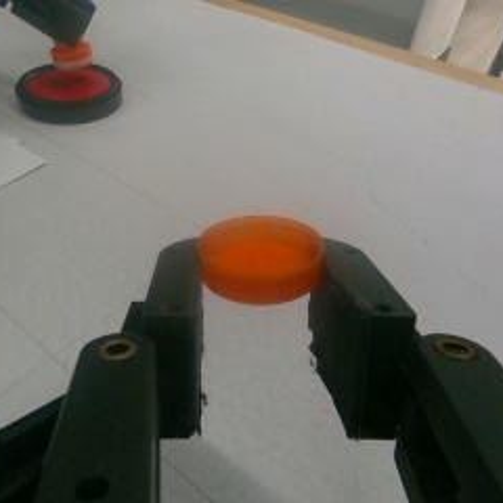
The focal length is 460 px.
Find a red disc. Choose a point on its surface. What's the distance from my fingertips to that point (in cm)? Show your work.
Where the fingertips would meet: at (253, 277), depth ≈ 11.2 cm
Red disc: at (80, 84), depth ≈ 30.3 cm
Forward = object depth - fingertip depth = 30.3 - 11.2 = 19.1 cm
Right of the fingertips ≈ -10.0 cm
Down from the fingertips ≈ -11.7 cm
Distance = √(forward² + right² + down²) = √(19.1² + (-10.0)² + (-11.7)²) = 24.5 cm
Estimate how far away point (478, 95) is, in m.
0.361
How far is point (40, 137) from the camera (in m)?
0.275
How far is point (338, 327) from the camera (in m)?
0.083
